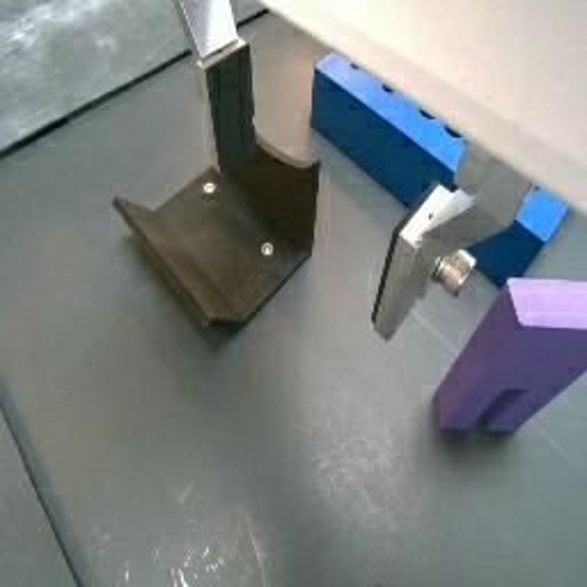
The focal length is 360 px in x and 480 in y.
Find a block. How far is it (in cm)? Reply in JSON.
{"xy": [530, 345], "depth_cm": 16.7}
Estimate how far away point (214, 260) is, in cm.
28.9
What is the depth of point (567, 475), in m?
0.226
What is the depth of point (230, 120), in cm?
15.0
